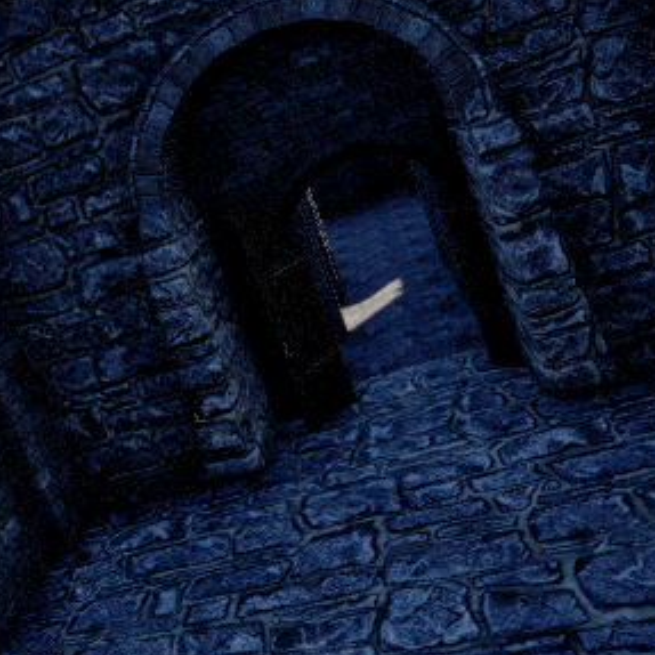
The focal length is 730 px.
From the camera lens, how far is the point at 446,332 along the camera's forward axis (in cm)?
1007

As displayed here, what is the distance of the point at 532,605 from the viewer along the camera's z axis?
5101 millimetres

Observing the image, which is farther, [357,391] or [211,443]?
[357,391]

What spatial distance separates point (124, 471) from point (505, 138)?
5.01m

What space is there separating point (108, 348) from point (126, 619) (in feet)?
8.66

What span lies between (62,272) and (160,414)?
5.92 ft

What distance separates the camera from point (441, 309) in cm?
1097

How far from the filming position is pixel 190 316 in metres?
6.98

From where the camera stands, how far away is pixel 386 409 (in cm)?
839

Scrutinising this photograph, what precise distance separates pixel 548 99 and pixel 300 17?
2210mm

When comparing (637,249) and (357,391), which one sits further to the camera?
(357,391)

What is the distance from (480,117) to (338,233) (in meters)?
12.3

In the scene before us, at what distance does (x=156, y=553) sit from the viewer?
22.6 ft

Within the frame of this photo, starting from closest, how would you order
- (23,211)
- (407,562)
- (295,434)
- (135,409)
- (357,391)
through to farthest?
(407,562)
(23,211)
(135,409)
(295,434)
(357,391)

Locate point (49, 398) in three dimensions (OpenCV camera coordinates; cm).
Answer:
(-302, 77, 752)

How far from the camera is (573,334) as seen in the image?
7.00m

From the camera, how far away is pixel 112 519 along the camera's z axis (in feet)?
25.6

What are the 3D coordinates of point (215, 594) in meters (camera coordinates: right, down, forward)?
(-0.95, 2.18, 6.05)

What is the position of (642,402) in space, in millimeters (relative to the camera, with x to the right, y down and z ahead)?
(2600, 619, 7058)

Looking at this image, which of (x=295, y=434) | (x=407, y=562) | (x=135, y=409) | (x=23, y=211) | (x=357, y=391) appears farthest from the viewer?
(x=357, y=391)

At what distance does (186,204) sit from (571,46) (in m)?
3.83

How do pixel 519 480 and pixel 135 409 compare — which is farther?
pixel 135 409

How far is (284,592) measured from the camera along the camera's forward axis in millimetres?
5858
